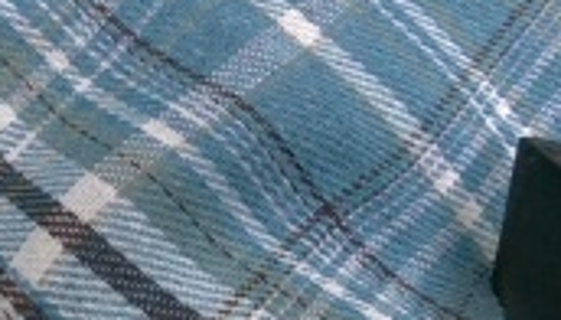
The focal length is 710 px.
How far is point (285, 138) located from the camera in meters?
0.10

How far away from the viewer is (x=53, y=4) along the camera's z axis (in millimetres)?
102

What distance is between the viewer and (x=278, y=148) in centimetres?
10.1

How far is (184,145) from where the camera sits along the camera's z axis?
0.319 ft
